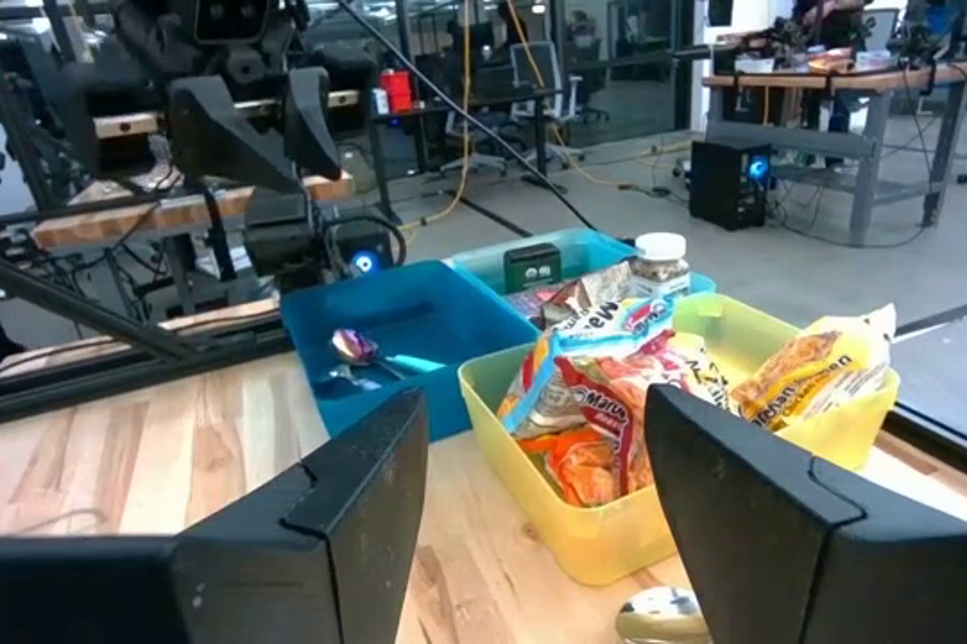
Is the spoon seen at (661, 616) beyond where the jaws end up after a 20 centimetres advance along their pointing direction?
a: Yes
b: No
b
How far forward, along the gripper's axis, is the yellow bin seen at (609, 539) from the tips of the jaws?
a: 8.0 centimetres
b: 15.6 centimetres
b
left or right for the yellow bin seen at (609, 539)
a: left
b: right
b
